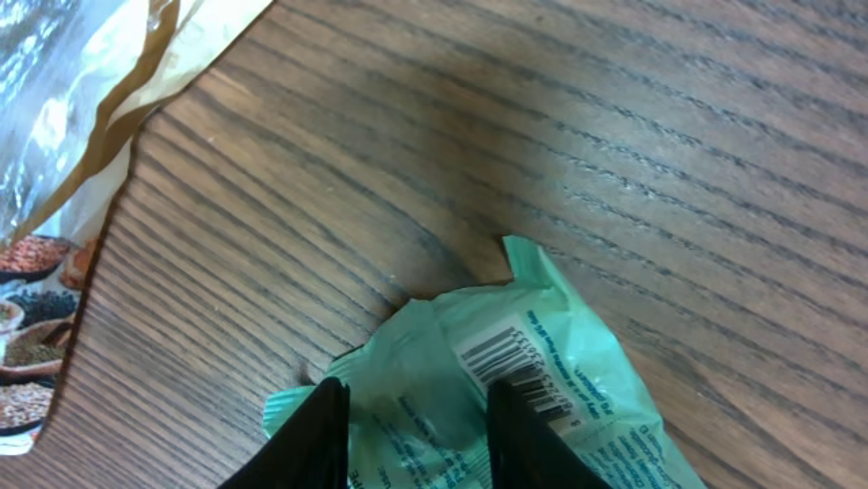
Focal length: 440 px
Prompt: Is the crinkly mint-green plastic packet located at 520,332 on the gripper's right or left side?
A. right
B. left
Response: A

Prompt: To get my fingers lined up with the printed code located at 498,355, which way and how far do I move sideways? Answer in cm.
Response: Right: 1.4 cm.

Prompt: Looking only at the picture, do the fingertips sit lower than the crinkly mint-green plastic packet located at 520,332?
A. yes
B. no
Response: A

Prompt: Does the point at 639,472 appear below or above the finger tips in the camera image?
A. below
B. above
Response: A

